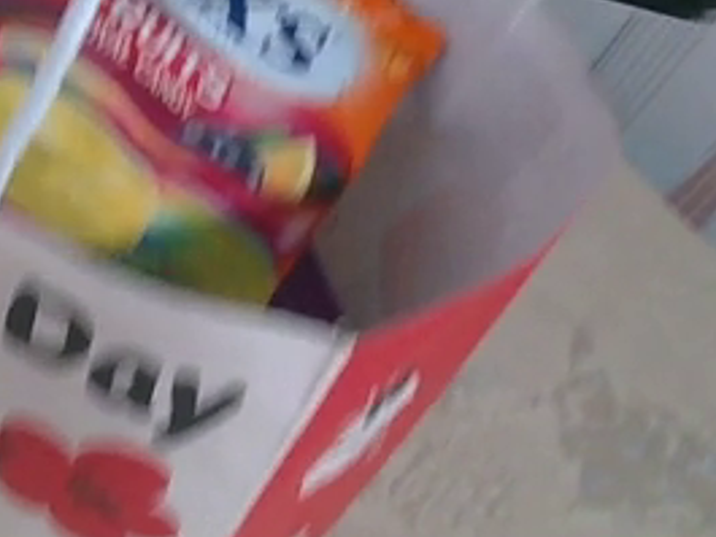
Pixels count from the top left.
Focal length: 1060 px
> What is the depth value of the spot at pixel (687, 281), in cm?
approximately 67.7 cm
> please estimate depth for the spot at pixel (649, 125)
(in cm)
approximately 78.7 cm
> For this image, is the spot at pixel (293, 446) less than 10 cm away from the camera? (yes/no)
no
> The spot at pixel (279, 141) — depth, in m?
approximately 0.276 m
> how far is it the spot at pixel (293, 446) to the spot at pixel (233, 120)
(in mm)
approximately 112 mm
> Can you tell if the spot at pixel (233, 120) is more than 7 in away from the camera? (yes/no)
yes
